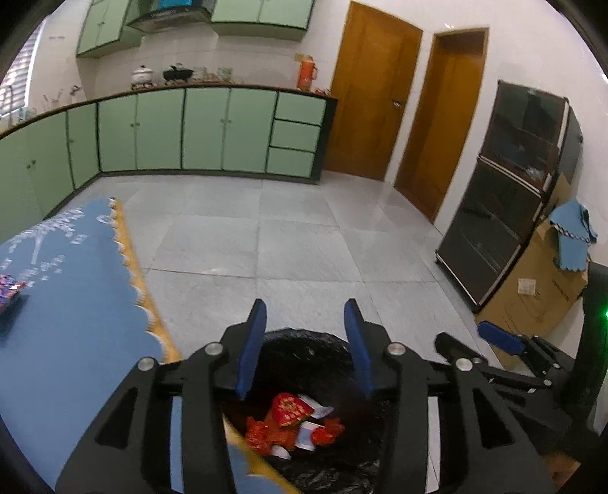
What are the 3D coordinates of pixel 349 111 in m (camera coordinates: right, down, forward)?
(0.451, -1.443, 2.111)

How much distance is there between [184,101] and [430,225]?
7.546 feet

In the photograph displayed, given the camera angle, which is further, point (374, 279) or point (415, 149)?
point (415, 149)

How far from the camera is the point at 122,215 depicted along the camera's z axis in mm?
303

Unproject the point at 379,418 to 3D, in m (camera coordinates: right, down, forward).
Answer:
(0.143, 0.331, 0.351)

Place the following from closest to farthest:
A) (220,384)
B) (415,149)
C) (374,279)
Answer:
1. (220,384)
2. (374,279)
3. (415,149)

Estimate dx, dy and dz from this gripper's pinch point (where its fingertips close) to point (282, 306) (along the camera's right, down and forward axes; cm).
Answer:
(-8.8, 18.3, 73.4)

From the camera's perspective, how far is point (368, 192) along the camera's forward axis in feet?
7.013

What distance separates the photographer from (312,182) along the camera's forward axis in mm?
1991

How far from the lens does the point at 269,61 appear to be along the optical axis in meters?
1.686

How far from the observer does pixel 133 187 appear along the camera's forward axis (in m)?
1.437

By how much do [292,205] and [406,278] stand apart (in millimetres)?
880

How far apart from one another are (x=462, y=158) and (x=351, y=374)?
6.161ft

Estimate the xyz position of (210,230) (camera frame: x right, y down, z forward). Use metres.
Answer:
(-0.512, -0.101, 1.175)

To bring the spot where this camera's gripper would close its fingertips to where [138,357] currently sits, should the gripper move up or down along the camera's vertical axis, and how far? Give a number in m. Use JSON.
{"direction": "down", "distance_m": 0.054}

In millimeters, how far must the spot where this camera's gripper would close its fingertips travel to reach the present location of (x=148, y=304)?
171

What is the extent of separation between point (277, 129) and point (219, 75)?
27.28 inches

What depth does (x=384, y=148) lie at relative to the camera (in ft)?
7.878

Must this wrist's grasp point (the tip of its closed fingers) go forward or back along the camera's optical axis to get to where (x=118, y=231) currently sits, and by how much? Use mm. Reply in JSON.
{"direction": "forward", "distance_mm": 134}

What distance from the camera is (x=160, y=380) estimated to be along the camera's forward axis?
6.4 cm

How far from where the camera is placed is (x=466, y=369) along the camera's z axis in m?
0.062

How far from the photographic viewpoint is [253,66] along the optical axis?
169.0 cm

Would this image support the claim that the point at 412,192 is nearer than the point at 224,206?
No

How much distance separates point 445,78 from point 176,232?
2829 millimetres

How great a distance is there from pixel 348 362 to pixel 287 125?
1.724 metres

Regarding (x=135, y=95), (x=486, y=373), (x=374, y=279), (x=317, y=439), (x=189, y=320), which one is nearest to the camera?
(x=486, y=373)

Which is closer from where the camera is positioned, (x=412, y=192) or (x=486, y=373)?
(x=486, y=373)
